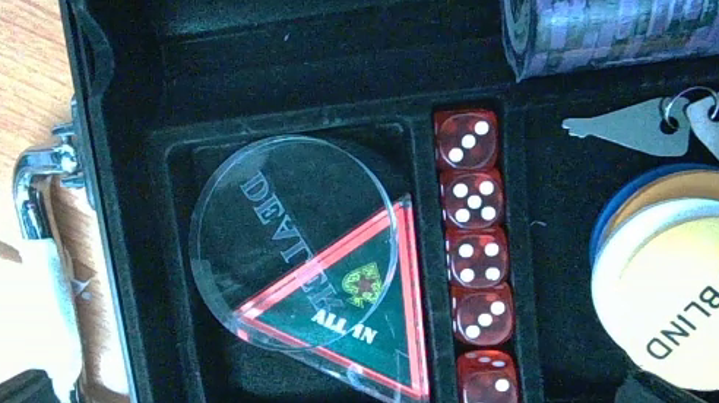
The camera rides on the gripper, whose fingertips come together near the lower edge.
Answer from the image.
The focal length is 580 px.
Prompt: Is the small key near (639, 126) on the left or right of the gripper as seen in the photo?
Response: From what I can see, right.

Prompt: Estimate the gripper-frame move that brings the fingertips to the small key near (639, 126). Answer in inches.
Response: Go 3.3 inches right, 0.8 inches up and 3.3 inches forward.

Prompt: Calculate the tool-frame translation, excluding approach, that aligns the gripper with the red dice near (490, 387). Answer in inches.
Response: To line the gripper up with the red dice near (490, 387) in its own frame, it should move 1.7 inches right and 1.8 inches down.

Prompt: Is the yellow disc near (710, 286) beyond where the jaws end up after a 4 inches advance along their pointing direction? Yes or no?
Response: no

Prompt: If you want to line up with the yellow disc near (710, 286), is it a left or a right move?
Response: I'm going with right.

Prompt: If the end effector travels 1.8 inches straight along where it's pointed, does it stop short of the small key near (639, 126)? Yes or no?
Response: yes

